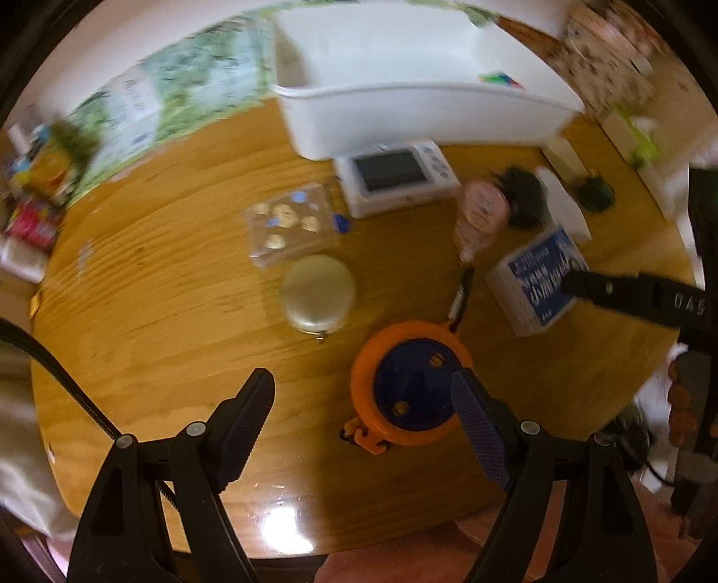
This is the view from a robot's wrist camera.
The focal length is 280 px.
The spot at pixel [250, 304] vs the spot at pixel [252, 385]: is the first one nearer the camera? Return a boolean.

False

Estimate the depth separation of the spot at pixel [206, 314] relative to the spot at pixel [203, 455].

12.9 cm, approximately.

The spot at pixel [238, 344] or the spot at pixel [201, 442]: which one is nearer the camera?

The spot at pixel [201, 442] is closest.

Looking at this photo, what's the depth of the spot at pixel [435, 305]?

I'd estimate 19.8 cm.

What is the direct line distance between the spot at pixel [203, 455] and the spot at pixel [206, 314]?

The distance is about 15.2 cm.

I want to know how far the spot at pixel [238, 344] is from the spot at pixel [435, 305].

Around 14.7 cm, point to point.

